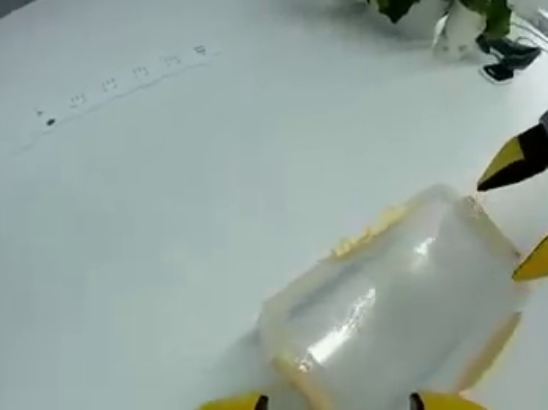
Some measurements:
Q1. Is the spot at pixel x=382, y=164 less than 0.7 metres from the camera?
A1. yes

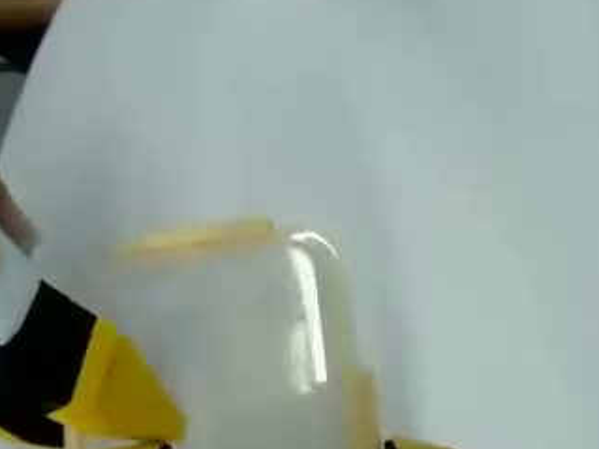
Q2. Is the spot at pixel x=260, y=444 less than 0.12 metres from the camera?
A2. no

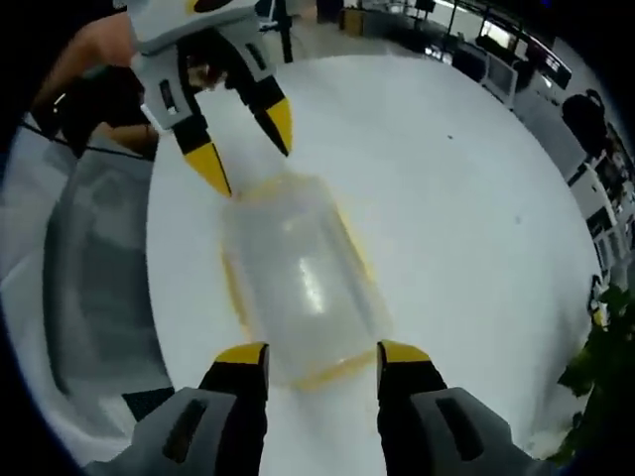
Q3. Is the spot at pixel x=237, y=238 less than 0.58 metres from the camera?
A3. yes

